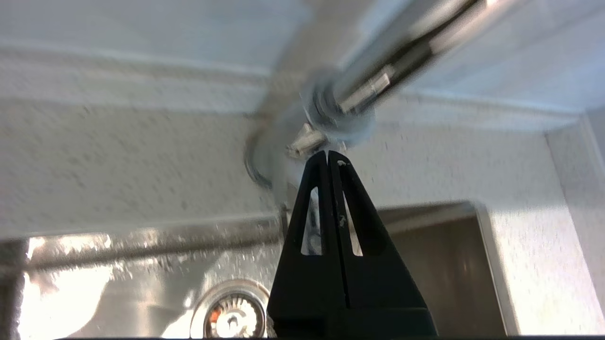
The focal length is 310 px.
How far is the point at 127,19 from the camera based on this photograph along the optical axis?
0.17m

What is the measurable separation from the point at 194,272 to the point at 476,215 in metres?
0.37

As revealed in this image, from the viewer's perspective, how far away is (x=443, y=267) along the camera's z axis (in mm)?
408

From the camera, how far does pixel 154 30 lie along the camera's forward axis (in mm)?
186

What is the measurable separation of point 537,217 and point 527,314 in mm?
118

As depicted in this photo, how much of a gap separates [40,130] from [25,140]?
1.1 centimetres

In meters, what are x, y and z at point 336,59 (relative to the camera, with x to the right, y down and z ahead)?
(0.026, -0.087, 0.235)

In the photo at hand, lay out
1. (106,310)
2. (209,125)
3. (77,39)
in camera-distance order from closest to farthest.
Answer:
(77,39), (209,125), (106,310)

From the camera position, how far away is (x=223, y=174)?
0.821 feet

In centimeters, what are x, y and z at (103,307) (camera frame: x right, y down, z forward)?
(-24.7, 16.5, 37.8)

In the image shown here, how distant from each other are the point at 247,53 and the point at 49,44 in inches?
4.59

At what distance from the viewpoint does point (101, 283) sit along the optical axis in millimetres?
383

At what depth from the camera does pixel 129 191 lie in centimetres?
22.2

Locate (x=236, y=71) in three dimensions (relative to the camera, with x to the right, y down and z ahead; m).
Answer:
(-0.050, -0.077, 0.230)

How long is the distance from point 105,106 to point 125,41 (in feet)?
0.20

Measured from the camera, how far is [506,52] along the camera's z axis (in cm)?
26.9

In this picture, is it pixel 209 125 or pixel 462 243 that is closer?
pixel 209 125

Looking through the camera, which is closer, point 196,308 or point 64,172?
point 64,172

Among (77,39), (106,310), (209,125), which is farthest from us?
(106,310)

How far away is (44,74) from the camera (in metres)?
0.20

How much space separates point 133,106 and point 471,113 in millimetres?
349

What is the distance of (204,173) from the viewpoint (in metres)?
0.24

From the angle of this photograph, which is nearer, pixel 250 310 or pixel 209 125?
pixel 209 125
